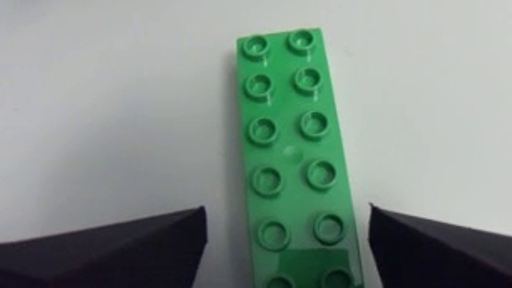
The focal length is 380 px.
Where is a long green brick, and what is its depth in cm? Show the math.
Position in the image: (300, 163)
Edges: (245, 177), (345, 166)
Apparent size = √((345 - 245)² + (177 - 166)²) = 101 px
Physical size ≈ 3.0 cm
Depth = focal length · physical size / apparent size = 380 · 3.0 / 101 = 11.3 cm
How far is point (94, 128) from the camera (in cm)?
14.8
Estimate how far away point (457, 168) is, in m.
0.133
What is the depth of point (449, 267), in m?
0.072
